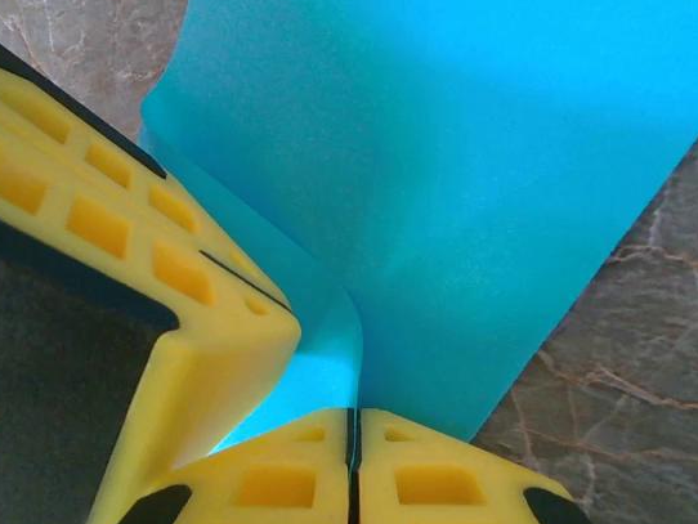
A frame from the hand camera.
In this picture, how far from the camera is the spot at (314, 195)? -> roughly 9.3 centimeters
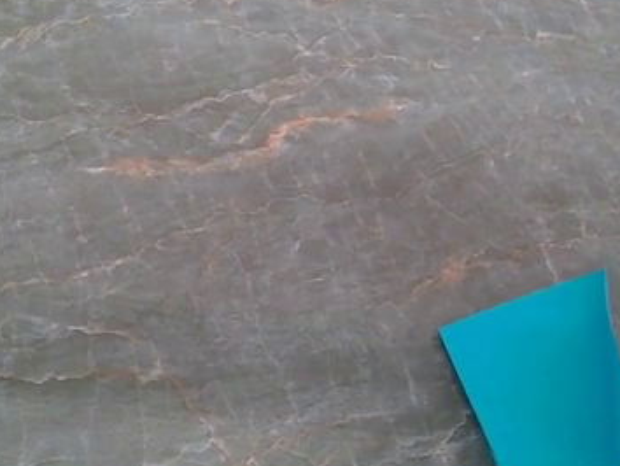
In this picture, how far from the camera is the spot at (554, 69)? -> roughly 45.7 centimeters
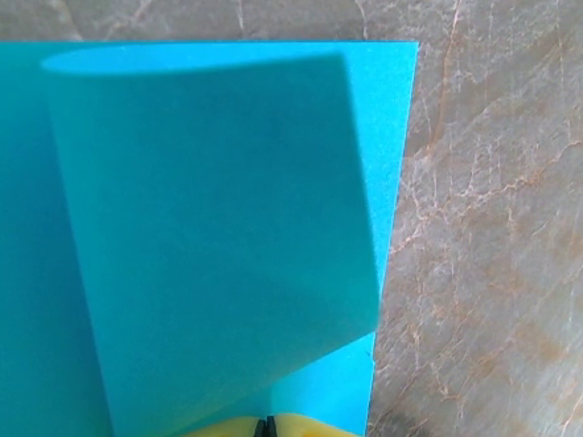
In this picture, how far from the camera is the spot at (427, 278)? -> roughly 11.9 centimeters
